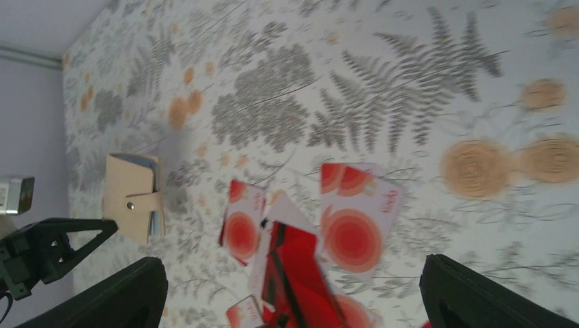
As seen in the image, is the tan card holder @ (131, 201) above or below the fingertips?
The tan card holder @ (131, 201) appears above the fingertips in the image.
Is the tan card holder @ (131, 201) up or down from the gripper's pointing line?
Shift down.
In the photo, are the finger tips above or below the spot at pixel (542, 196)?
The finger tips appear below the spot at pixel (542, 196) in the photo.
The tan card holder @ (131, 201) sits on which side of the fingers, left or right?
Confirmed: left.
